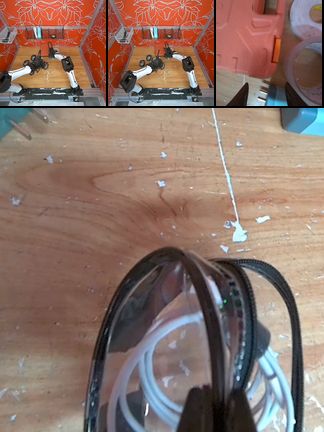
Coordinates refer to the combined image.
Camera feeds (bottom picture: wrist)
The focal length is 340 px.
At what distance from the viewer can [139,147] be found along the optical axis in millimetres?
212

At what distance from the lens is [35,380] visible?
191mm

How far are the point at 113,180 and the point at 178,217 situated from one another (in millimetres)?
44

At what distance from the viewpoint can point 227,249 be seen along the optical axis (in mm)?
214

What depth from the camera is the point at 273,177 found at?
0.740 feet

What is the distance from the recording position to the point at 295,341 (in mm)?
202

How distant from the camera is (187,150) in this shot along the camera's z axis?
0.217 meters

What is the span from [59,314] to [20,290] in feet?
0.074

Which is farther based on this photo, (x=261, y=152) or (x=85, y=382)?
(x=261, y=152)

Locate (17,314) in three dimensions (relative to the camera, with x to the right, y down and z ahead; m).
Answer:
(-0.070, 0.019, 0.192)

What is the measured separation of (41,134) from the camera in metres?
0.204

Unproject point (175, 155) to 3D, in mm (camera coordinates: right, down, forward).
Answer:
(10, -71, 215)

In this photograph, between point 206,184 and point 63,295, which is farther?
point 206,184

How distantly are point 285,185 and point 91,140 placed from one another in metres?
0.133

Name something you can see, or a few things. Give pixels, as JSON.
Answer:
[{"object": "pouch", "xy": [148, 310]}, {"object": "cable", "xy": [146, 368]}]

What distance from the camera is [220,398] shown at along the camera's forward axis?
0.090 m

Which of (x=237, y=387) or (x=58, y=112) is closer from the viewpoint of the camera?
(x=237, y=387)
